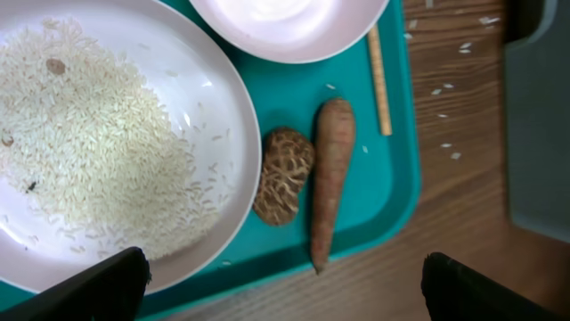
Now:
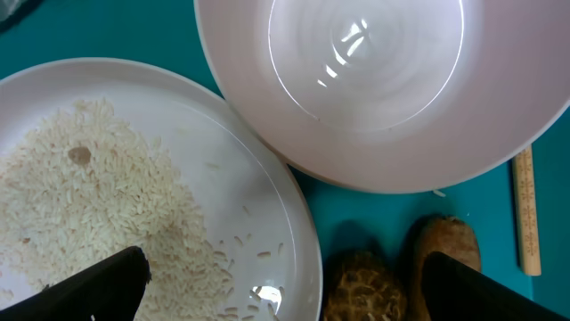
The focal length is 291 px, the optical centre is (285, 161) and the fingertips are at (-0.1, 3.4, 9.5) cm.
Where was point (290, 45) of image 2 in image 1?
out of view
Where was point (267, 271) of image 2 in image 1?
[220, 151]
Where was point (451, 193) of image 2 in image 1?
[338, 86]
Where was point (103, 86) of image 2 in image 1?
[69, 6]
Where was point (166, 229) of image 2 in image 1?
[140, 123]
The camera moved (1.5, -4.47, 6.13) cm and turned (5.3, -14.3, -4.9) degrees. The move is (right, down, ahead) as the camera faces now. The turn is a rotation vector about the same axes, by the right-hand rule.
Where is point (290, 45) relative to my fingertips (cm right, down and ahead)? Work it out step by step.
Match in image 1: out of view, so can't triangulate
Depth ≈ 12.6 cm
Right of the camera = (x - centre x) × depth / focal length = (290 - 285) × 12.6 / 291 = 0.2 cm
Down from the camera = (y - centre y) × depth / focal length = (45 - 161) × 12.6 / 291 = -5.0 cm
From the fingertips = (right, down, depth) - fingertips = (0.2, -5.0, 12.6) - (-0.1, 3.4, 9.5) = (0.3, -8.4, 3.1) cm
Would the fingertips close on that exact spot? no
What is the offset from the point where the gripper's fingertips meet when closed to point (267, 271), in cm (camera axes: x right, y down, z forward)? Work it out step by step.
Match in image 1: (220, 151)
Lens distortion: small
Corrected for the turn = (220, 151) rotated by (-5.3, 14.3, 4.9) degrees = (294, 176)
Disparity in y = 176 - 271 = -95 px
Pixels from centre = 176 - 161 = 15 px
Depth = (focal length × move down - pixels from centre × move ahead) / disparity = (291 × (-4.47) - 15 × 6.13) / (-95) = (-1300.77 - 91.95) / (-95) = -1392.72 / (-95) = 14.7 cm
Right of the camera = (x - centre x) × depth / focal length = (267 - 285) × 14.7 / 291 = -0.9 cm
Down from the camera = (y - centre y) × depth / focal length = (271 - 161) × 14.7 / 291 = 5.6 cm
From the fingertips = (right, down, depth) - fingertips = (-0.9, 5.6, 14.7) - (-0.1, 3.4, 9.5) = (-0.8, 2.2, 5.2) cm
Would the fingertips close on that exact spot? no
